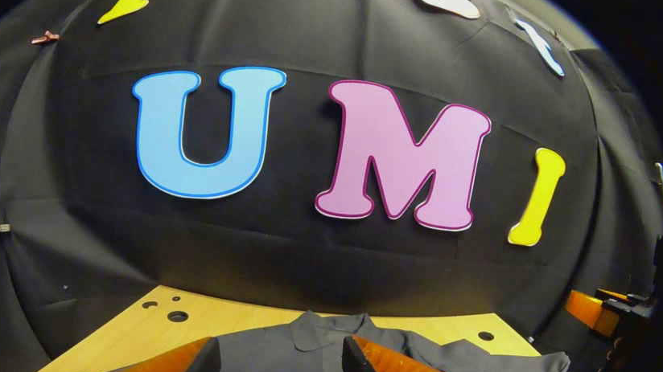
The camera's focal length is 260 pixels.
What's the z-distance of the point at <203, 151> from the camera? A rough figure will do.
Around 46 centimetres.
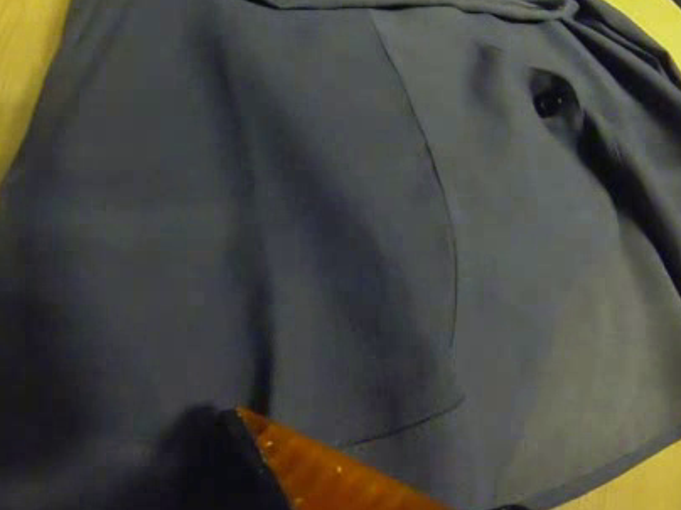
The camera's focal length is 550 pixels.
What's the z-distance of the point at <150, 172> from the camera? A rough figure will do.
Around 18 centimetres.
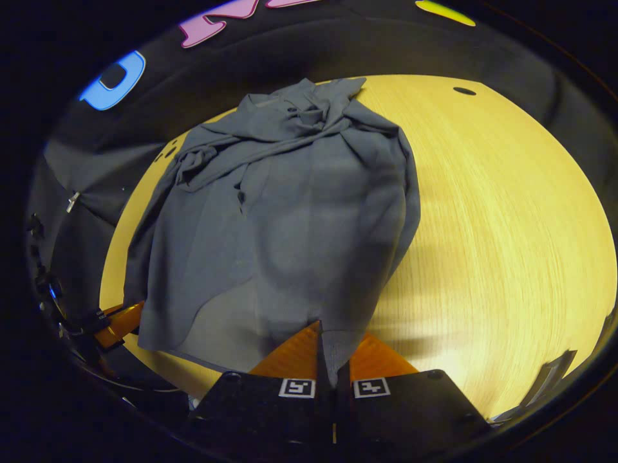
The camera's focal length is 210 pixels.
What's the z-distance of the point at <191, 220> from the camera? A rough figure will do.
Around 27 centimetres.
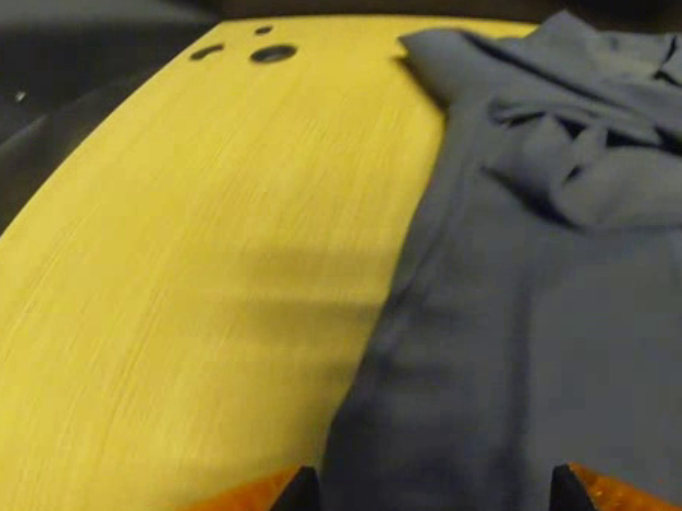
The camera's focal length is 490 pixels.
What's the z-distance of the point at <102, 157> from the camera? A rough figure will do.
Around 41 centimetres.
